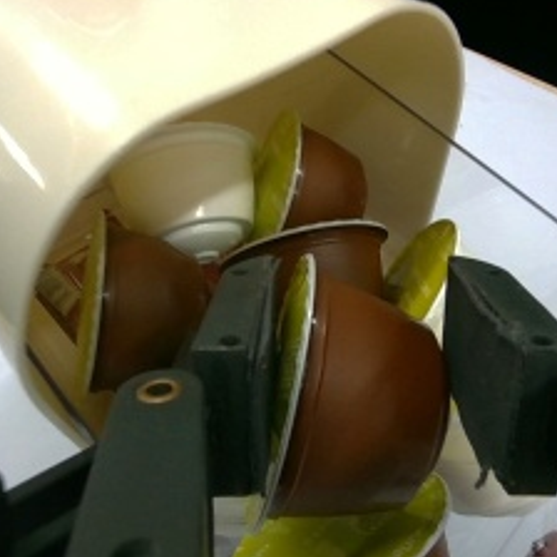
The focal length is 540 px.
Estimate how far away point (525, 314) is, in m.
0.081
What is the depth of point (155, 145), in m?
0.156
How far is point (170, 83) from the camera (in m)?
0.088
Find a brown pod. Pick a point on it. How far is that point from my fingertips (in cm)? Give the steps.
Where the fingertips would meet: pixel (364, 297), depth: about 11.4 cm
Brown pod: pixel (374, 391), depth: about 8.7 cm
Ahead = object depth - fingertip depth = 8.7 - 11.4 = -2.7 cm
Right of the fingertips: about -0.1 cm
Down from the fingertips: about 1.3 cm
Straight-line distance = sqrt(ahead^2 + right^2 + down^2) = sqrt((-2.7)^2 + (-0.1)^2 + 1.3^2) = 3.0 cm
